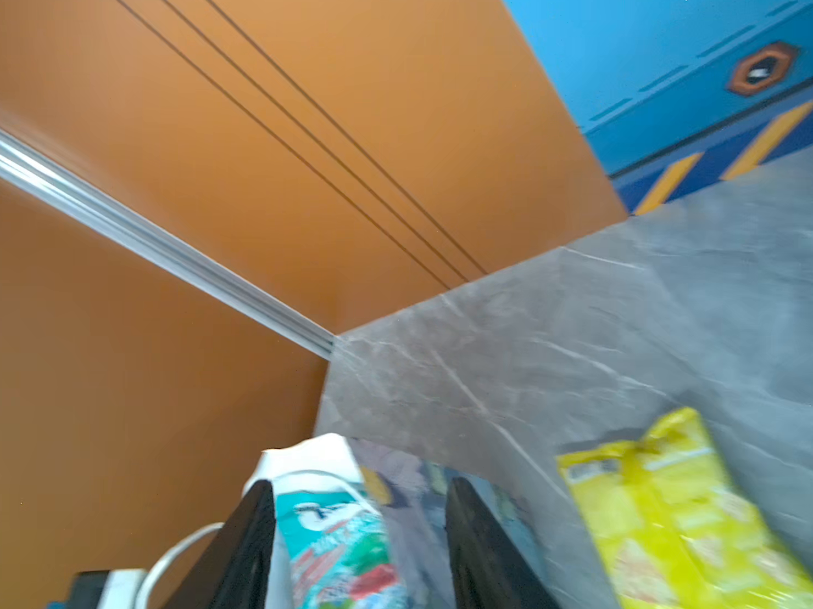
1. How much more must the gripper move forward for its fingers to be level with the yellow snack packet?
About 9.9cm
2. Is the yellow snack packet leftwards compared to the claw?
No
